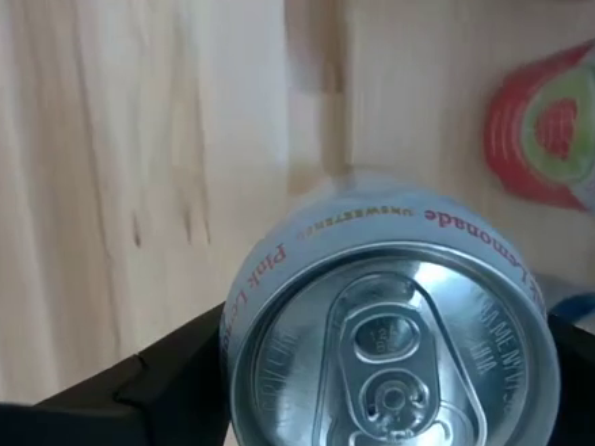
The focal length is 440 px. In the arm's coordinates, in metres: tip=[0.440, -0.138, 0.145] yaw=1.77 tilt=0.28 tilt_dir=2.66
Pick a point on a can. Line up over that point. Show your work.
Can: pixel (391, 358)
Spot straight below the gripper: (376, 320)
Error right in the picture: about -0.006 m (measured parallel to the ground, though from here the point appears right of the landing spot)
Error up in the picture: about 0.004 m
Picture right, in the arm's axes = (cos(yaw), sin(yaw)) = (cos(1.77), sin(1.77)) = (-0.198, 0.980)
Picture up, in the arm's axes = (-sin(yaw), cos(yaw)) = (-0.980, -0.198)
Move = error right * picture right + error up * picture up = -0.006 * (-0.198, 0.980) + 0.004 * (-0.980, -0.198) = (-0.003, -0.007) m
Goal = tip + move = (0.440, -0.138) + (-0.003, -0.007) = (0.437, -0.145) m
Length of the move = sqrt((-0.003)^2 + (-0.007)^2) = 0.008 m
Lined up before the move (within 0.02 m)? 0.008 < 0.02, so yes
